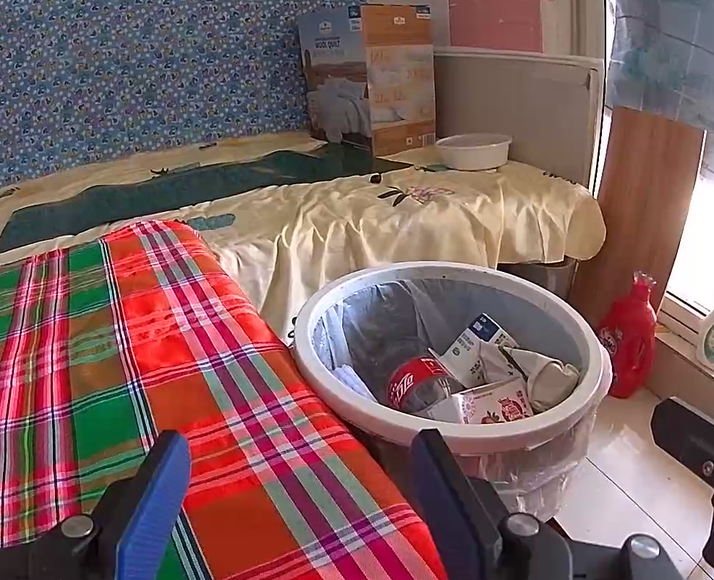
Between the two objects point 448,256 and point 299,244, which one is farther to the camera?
point 448,256

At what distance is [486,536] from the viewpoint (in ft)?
0.234

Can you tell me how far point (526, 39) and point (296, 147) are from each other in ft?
2.808

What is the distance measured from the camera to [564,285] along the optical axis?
3.715ft

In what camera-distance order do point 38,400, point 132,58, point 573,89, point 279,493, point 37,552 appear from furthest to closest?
point 132,58 → point 573,89 → point 38,400 → point 279,493 → point 37,552

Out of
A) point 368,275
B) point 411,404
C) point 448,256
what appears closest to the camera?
point 411,404

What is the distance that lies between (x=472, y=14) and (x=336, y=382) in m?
1.520

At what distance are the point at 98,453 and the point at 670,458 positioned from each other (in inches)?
44.06

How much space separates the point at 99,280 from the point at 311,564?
1.229ft

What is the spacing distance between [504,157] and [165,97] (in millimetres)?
1147

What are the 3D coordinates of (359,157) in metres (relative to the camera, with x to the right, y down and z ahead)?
(0.015, -0.416, 1.356)

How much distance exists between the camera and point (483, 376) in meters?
0.378

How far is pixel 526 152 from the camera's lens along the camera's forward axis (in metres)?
1.223

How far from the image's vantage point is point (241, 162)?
4.322 feet

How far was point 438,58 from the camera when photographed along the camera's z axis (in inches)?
55.91

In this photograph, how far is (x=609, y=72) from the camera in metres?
1.088

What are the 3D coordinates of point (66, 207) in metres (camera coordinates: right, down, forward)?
(-0.747, -0.231, 0.966)

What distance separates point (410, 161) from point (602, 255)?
62.9cm

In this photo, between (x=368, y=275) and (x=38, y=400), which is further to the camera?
(x=368, y=275)

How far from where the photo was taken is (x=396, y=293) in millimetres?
439

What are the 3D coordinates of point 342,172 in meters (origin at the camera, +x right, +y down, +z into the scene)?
(-0.035, -0.323, 1.194)

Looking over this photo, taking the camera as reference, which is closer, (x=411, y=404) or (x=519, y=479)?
(x=519, y=479)

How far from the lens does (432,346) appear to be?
1.491 ft
